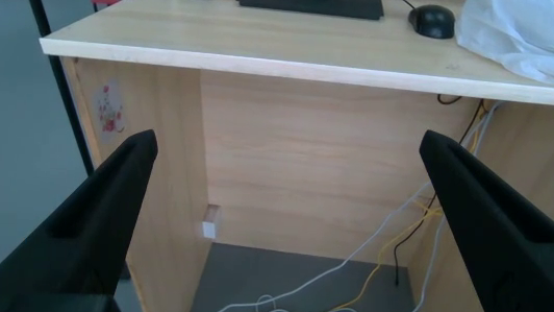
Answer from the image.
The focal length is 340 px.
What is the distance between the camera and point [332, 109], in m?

0.903 meters.

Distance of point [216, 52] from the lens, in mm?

367 millimeters.

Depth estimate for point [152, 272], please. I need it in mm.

753 millimeters.

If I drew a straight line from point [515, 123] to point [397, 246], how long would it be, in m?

0.583 meters.

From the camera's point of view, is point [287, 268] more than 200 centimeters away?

No.

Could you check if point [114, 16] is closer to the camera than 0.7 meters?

Yes.

